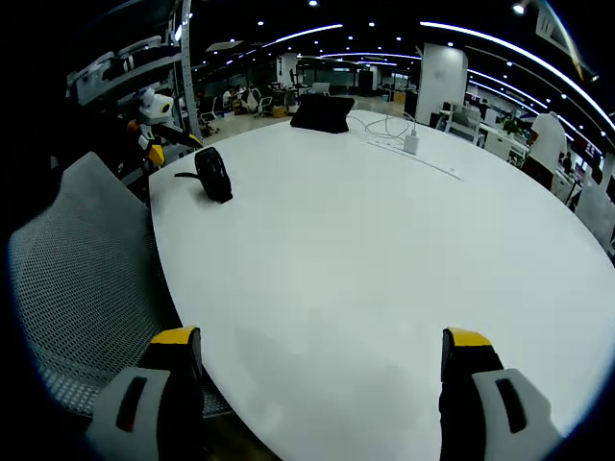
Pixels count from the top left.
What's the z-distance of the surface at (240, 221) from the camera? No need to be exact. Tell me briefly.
Around 12 inches.

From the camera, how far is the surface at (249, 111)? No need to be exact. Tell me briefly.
Around 174 inches.

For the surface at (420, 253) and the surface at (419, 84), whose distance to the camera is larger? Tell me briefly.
The surface at (419, 84) is more distant.

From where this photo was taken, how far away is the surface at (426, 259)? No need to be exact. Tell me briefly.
9 inches.

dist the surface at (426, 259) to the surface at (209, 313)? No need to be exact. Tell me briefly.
Best guess: 10 inches.

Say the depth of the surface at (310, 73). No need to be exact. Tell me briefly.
It's 176 inches away.

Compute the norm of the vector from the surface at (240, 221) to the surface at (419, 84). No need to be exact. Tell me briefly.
roughly 217 inches

